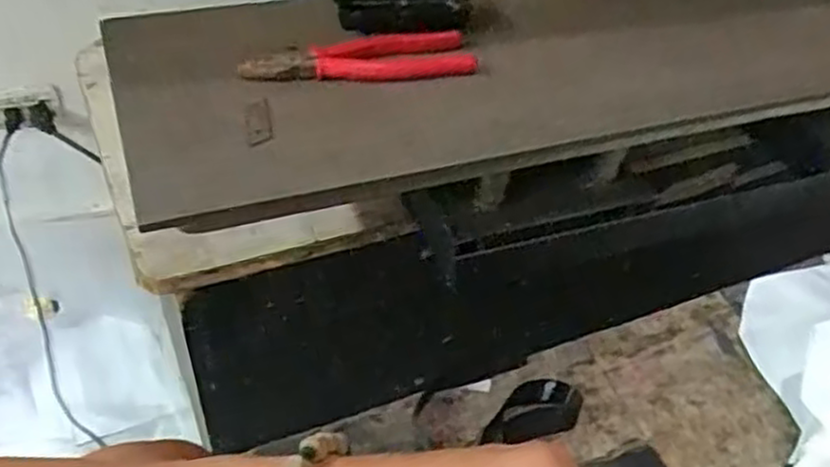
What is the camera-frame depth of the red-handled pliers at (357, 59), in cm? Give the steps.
Edge pixels: (238, 68), (475, 54)
Physical size across the view ~ 18.8 cm
Size in the image = sqrt((475 - 238)**2 + (68 - 54)**2) = 237 px
Focal length ~ 750 px
Distance = focal length * physical size / size in the image = 750 * 18.8 / 237 = 59.5 cm
